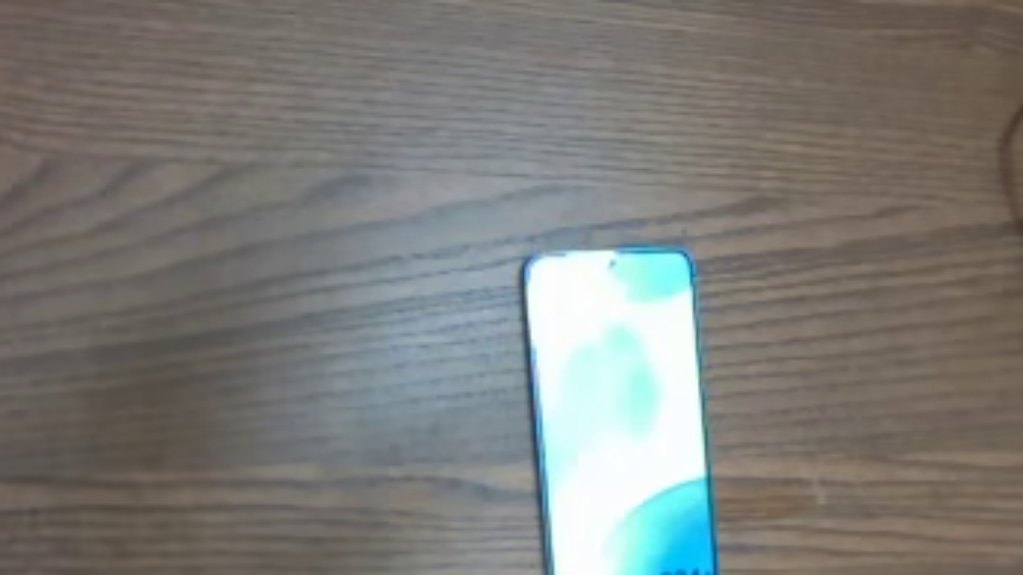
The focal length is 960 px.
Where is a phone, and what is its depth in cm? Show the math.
Pixel: (626, 496)
Opposite edges: (538, 441), (706, 428)
Apparent size = sqrt((706 - 538)**2 + (441 - 428)**2) = 169 px
Real size ~ 7.4 cm
Depth = focal length * real size / apparent size = 960 * 7.4 / 169 = 42.0 cm
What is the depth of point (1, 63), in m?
0.36
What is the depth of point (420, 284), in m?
0.40
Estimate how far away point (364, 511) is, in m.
0.39
